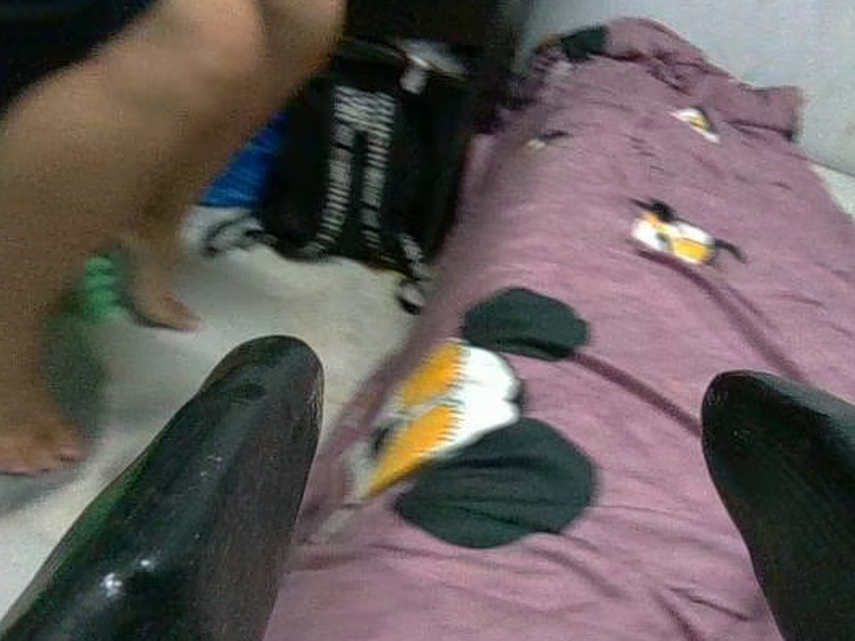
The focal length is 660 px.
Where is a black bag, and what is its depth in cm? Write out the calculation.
Pixel: (354, 187)
Opposite edges: (340, 255), (398, 49)
Apparent size = sqrt((398 - 340)^2 + (255 - 49)^2) = 214 px
True size: about 36.1 cm
Distance = focal length * true size / apparent size = 660 * 36.1 / 214 = 111.3 cm
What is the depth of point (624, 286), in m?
0.535
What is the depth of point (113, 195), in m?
0.531
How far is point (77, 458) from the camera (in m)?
0.751
